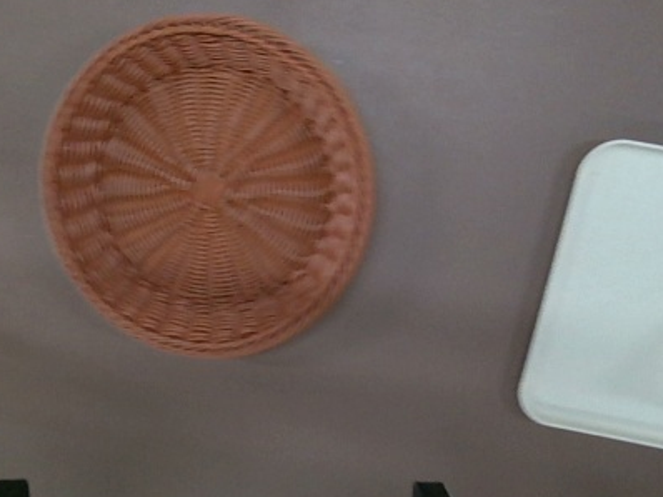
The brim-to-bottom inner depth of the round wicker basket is 4.6cm.
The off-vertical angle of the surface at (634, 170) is 90°.
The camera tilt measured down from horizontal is 81°.
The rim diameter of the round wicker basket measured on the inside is 27.6cm.
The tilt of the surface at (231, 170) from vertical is 89°.
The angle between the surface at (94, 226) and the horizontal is 47°.
